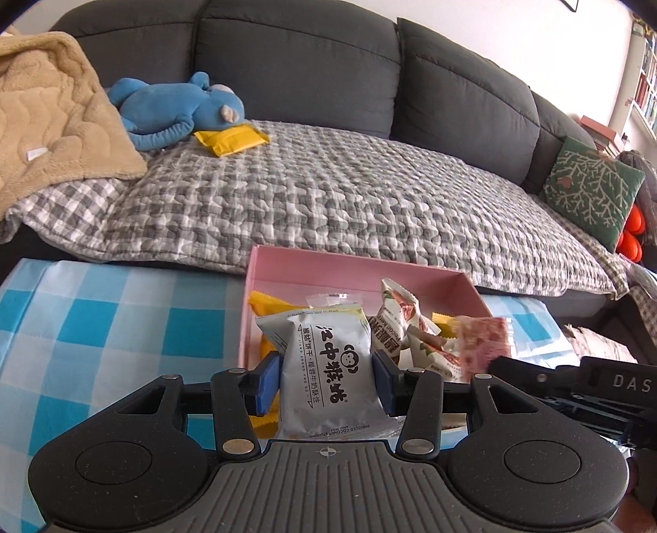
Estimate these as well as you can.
the pink box at (352, 272) camera range (mm): 324
the spot at (572, 396) camera range (mm): 106
the spot at (288, 184) camera range (mm): 375
the grey-white biscuit pack at (328, 369) camera range (mm): 132
the stray yellow packet at (231, 139) camera range (mm): 447
the checked tablecloth at (102, 328) camera range (mm): 222
